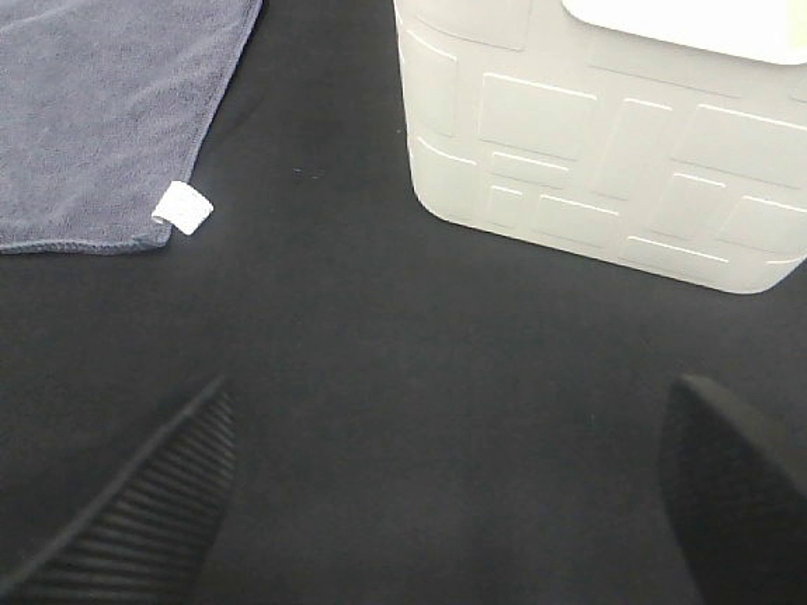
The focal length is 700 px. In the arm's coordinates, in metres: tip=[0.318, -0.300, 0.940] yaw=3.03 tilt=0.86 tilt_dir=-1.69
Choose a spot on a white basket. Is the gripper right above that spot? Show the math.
White basket: pixel (587, 121)
Spot straight below the gripper: (433, 544)
Gap right in the picture ≈ 0.062 m
Gap up in the picture ≈ 0.151 m
Picture right, in the arm's axes = (cos(yaw), sin(yaw)) = (cos(3.03), sin(3.03)) = (-0.994, 0.111)
Picture up, in the arm's axes = (-sin(yaw), cos(yaw)) = (-0.111, -0.994)
Move = gap right × picture right + gap up × picture up = 0.062 × (-0.994, 0.111) + 0.151 × (-0.111, -0.994) = (-0.078, -0.143) m
New position = tip + move = (0.318, -0.300) + (-0.078, -0.143) = (0.240, -0.443) m
Length of the move = √((-0.078)² + (-0.143)²) = 0.163 m
Lined up (within 0.02 m)? 0.163 ≥ 0.02, so no
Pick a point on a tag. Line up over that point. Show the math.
Tag: pixel (183, 205)
Spot straight below the gripper: (433, 544)
Gap right in the picture ≈ -0.137 m
Gap up in the picture ≈ 0.173 m
Picture right, in the arm's axes = (cos(yaw), sin(yaw)) = (cos(3.03), sin(3.03)) = (-0.994, 0.111)
Picture up, in the arm's axes = (-sin(yaw), cos(yaw)) = (-0.111, -0.994)
Move = gap right × picture right + gap up × picture up = -0.137 × (-0.994, 0.111) + 0.173 × (-0.111, -0.994) = (0.117, -0.187) m
New position = tip + move = (0.318, -0.300) + (0.117, -0.187) = (0.435, -0.487) m
Length of the move = √(0.117² + (-0.187)²) = 0.221 m
Already lined up (within 0.02 m)? 0.221 ≥ 0.02, so no
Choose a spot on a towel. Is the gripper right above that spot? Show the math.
Towel: pixel (127, 25)
Spot straight below the gripper: (433, 544)
Gap right in the picture ≈ -0.203 m
Gap up in the picture ≈ 0.320 m
Picture right, in the arm's axes = (cos(yaw), sin(yaw)) = (cos(3.03), sin(3.03)) = (-0.994, 0.111)
Picture up, in the arm's axes = (-sin(yaw), cos(yaw)) = (-0.111, -0.994)
Move = gap right × picture right + gap up × picture up = -0.203 × (-0.994, 0.111) + 0.320 × (-0.111, -0.994) = (0.166, -0.341) m
New position = tip + move = (0.318, -0.300) + (0.166, -0.341) = (0.484, -0.641) m
Length of the move = √(0.166² + (-0.341)²) = 0.379 m
Lined up (within 0.02 m)? 0.379 ≥ 0.02, so no
